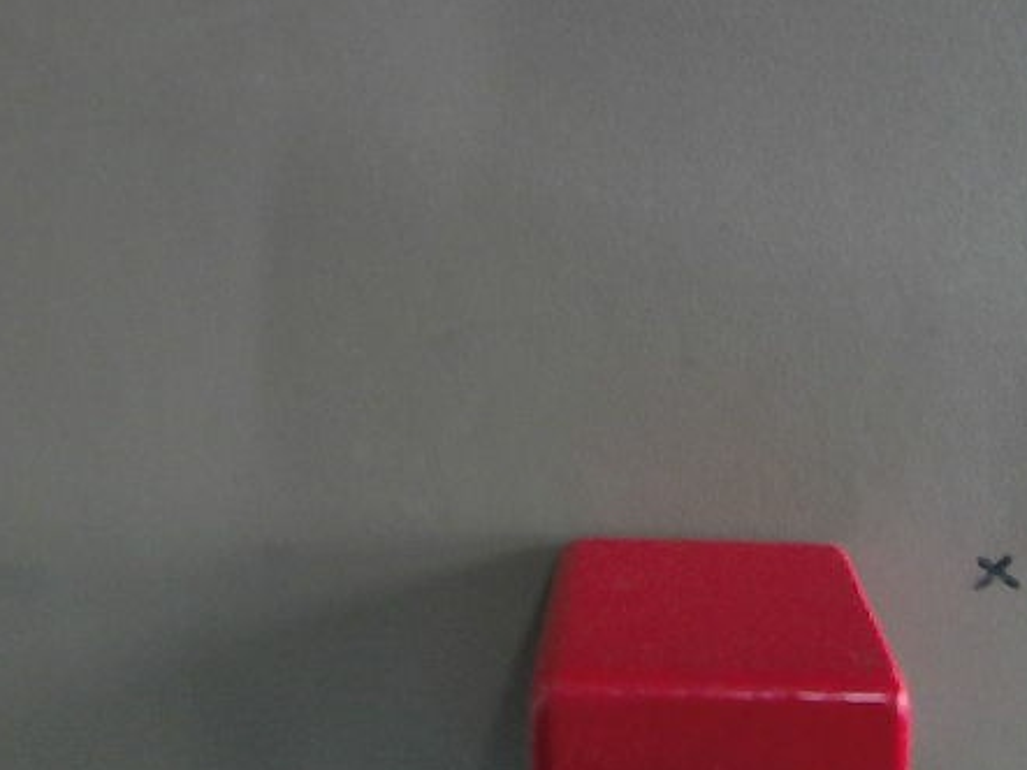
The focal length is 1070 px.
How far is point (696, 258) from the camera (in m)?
0.181
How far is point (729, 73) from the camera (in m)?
0.177
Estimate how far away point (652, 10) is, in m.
0.176
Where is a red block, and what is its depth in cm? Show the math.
Position in the image: (703, 669)
Opposite edges: (539, 669), (896, 669)
Size in pixels = 896 - 539 = 357 px
Actual size ~ 4.7 cm
Distance = focal length * actual size / size in pixels = 1070 * 4.7 / 357 = 14.1 cm
